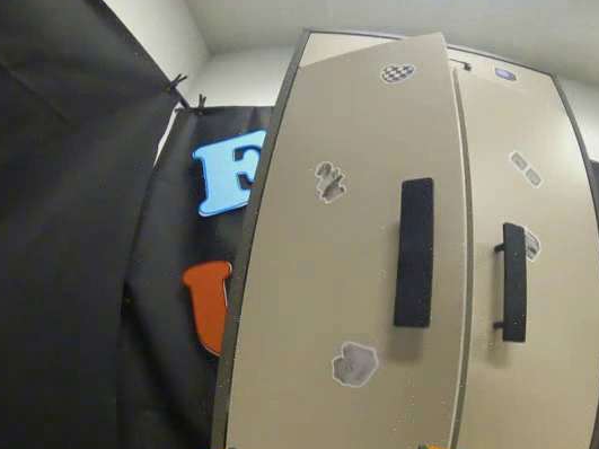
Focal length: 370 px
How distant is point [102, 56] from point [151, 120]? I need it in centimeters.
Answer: roughly 27.7 cm
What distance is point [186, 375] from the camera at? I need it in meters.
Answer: roughly 0.644 m
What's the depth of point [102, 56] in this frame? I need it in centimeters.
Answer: roughly 67.0 cm
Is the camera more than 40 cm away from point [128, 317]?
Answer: yep
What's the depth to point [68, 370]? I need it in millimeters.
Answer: roughly 557 mm
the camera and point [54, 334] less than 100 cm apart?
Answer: yep
